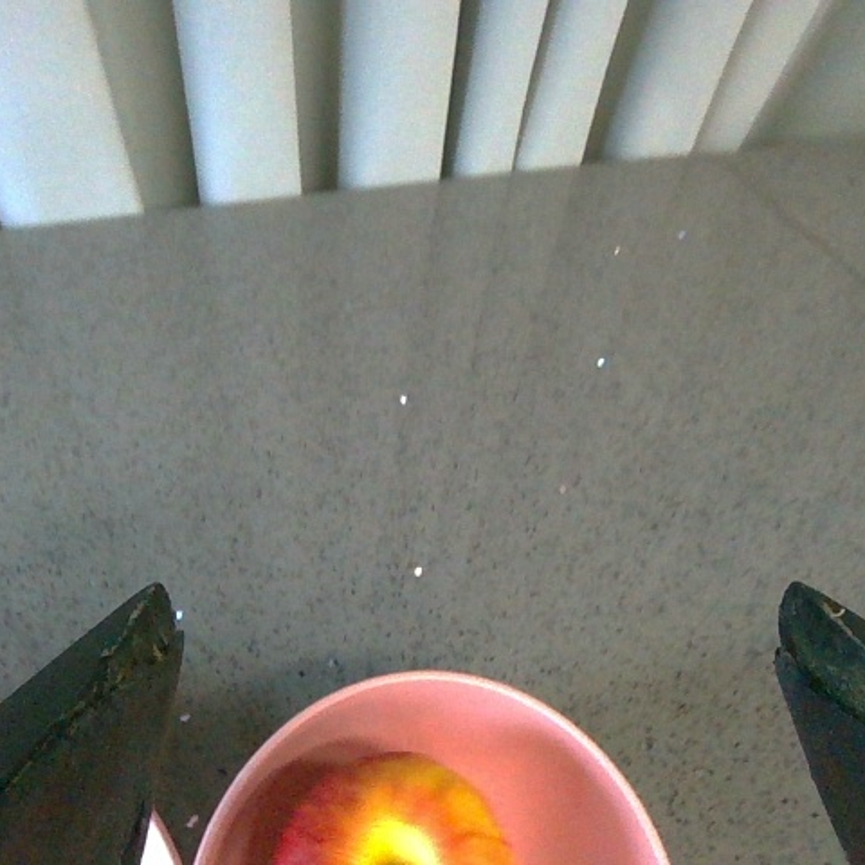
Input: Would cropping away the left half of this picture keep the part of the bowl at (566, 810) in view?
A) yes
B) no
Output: A
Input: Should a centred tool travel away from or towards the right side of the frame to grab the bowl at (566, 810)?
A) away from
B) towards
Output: B
